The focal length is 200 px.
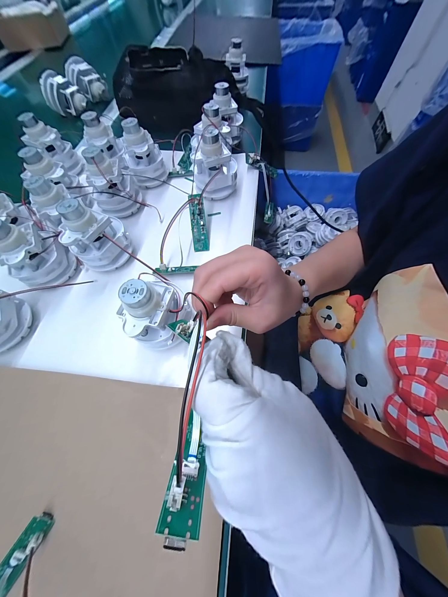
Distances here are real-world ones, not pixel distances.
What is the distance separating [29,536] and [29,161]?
1.329ft

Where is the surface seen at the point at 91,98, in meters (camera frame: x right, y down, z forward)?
(-0.337, -0.510, 0.502)

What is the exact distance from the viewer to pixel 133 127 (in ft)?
0.94

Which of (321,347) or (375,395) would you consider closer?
(375,395)

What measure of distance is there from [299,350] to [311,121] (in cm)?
202.5

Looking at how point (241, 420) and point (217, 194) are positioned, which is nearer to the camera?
point (241, 420)

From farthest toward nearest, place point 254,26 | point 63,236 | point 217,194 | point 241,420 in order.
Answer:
point 254,26, point 217,194, point 63,236, point 241,420

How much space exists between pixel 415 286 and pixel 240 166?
334 mm

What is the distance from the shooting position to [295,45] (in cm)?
129.2

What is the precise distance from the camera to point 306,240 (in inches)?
23.48

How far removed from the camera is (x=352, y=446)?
0.742 ft

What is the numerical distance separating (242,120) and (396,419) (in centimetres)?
50.3

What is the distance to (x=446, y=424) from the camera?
0.452ft

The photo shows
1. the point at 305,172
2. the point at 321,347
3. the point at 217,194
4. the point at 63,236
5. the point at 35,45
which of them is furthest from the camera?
the point at 35,45

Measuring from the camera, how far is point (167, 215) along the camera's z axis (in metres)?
0.32

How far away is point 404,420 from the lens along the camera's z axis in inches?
6.60

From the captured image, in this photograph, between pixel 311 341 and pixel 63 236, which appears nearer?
pixel 63 236

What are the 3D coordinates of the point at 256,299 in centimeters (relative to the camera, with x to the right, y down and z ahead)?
(2.6, 0.1, 15.7)

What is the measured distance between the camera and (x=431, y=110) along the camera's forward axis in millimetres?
1189

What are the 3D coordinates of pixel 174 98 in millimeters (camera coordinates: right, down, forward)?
(-92, -371, 365)

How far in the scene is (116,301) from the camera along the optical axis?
10.47 inches

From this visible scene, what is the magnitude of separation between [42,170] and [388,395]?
488mm

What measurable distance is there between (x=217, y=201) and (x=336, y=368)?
0.32 m
